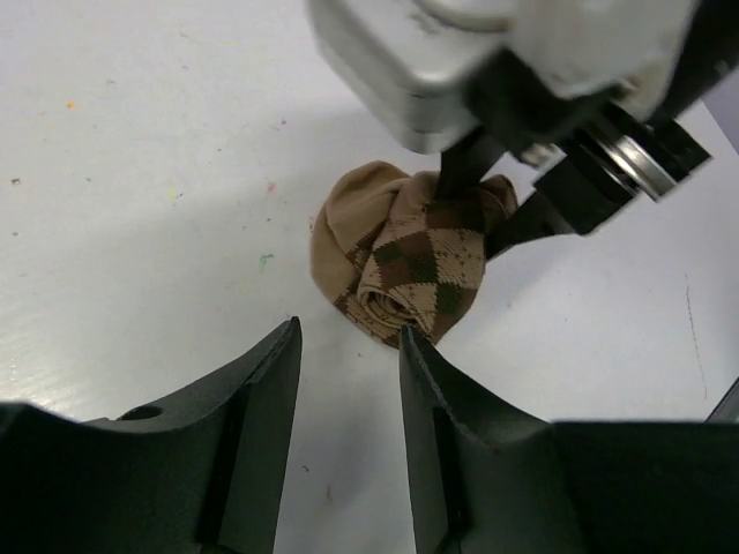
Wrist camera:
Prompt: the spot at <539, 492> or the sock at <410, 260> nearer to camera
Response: The spot at <539, 492>.

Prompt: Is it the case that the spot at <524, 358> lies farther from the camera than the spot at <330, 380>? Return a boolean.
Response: True

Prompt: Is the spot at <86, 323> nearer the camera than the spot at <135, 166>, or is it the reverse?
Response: The spot at <86, 323>.

